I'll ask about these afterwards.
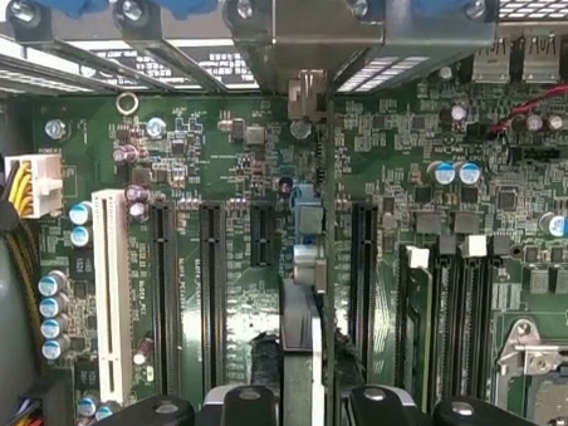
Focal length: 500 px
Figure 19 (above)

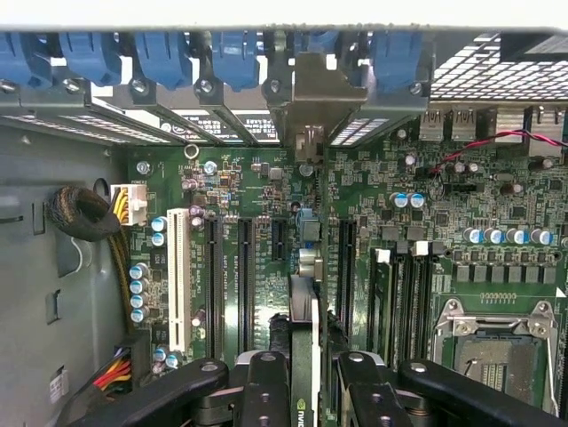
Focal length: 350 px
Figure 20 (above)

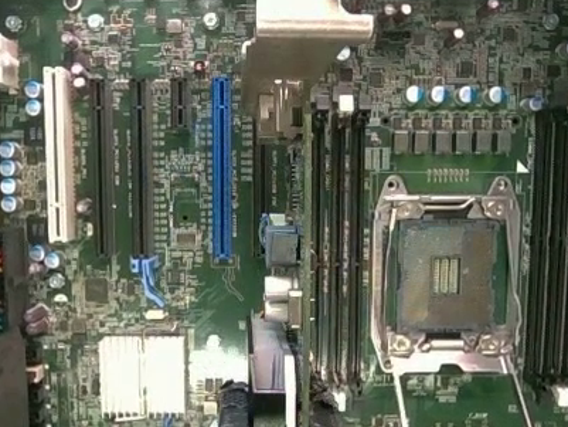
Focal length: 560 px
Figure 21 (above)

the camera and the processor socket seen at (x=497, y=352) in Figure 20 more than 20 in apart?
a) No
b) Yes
a
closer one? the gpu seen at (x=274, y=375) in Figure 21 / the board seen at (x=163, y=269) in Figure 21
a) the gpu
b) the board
a
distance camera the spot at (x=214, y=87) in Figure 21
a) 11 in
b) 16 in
a
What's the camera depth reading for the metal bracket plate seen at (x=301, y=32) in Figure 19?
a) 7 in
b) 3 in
b
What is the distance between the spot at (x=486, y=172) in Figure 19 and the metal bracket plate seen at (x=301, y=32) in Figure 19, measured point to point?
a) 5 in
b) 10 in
a
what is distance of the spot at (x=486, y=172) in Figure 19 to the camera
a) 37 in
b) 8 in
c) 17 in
b
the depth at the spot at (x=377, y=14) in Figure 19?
3 in.
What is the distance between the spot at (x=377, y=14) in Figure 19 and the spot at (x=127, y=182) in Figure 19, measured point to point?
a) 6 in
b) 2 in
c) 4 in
a
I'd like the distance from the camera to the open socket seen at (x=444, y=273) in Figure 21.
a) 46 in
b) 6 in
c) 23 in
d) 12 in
d
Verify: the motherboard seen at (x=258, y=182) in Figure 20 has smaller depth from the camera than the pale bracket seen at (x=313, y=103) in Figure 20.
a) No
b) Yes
a
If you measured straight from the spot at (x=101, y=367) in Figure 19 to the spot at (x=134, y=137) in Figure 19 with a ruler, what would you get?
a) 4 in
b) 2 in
a
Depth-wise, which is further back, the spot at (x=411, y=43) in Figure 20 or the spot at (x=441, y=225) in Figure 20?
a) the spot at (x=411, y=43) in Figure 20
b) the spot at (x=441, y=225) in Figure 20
b
